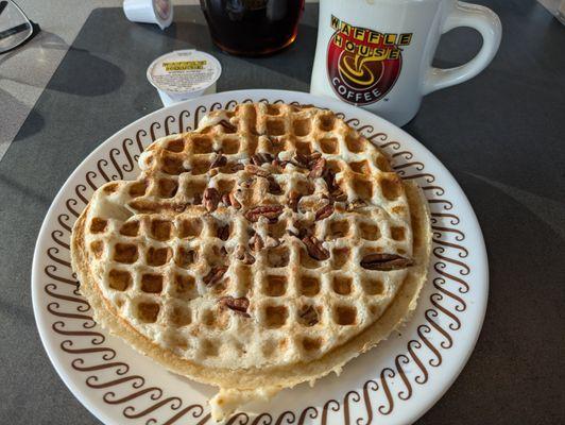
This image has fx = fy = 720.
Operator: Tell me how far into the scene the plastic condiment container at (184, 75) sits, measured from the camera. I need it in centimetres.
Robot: That's 46.7 centimetres.
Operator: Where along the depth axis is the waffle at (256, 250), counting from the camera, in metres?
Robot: It's about 0.363 metres away.
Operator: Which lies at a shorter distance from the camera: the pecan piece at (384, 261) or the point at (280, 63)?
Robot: The pecan piece at (384, 261), it seems.
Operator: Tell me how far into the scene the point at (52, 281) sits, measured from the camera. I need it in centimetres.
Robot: 35.7 centimetres or so.
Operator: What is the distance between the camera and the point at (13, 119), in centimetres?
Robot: Roughly 48.9 centimetres.
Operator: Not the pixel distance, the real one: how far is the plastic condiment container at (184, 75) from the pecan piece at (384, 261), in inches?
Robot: Around 7.5 inches.
